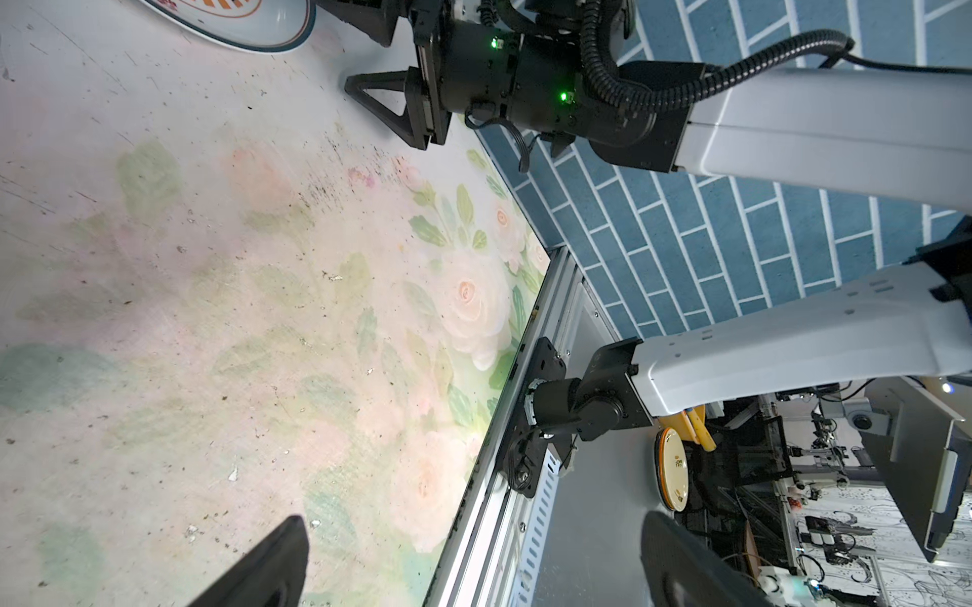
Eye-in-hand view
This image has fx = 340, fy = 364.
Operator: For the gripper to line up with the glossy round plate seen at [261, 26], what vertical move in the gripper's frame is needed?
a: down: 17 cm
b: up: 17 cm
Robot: b
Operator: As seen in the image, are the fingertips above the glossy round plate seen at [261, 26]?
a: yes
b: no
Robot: b
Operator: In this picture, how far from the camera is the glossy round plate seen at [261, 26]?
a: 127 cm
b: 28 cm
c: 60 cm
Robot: b
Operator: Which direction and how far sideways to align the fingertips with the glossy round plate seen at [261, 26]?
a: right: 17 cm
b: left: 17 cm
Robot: b
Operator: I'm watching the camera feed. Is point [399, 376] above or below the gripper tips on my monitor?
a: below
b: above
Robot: b
